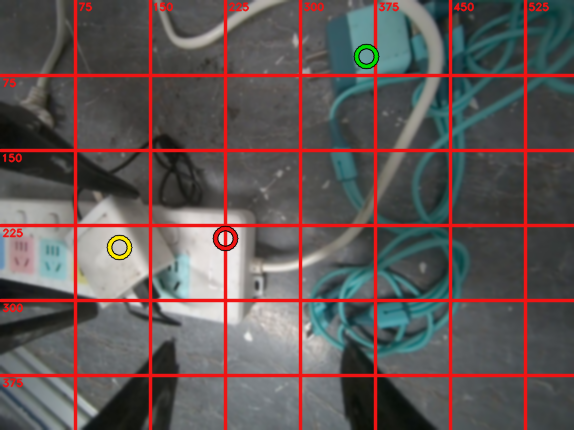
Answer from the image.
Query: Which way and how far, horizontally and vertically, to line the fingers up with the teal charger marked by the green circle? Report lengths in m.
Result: right 0.067m, up 0.102m
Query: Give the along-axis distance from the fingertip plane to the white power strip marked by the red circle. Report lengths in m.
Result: 0.086m
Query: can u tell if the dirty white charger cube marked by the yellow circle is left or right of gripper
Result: left
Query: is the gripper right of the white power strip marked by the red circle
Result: yes
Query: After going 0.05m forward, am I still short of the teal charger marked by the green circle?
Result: yes
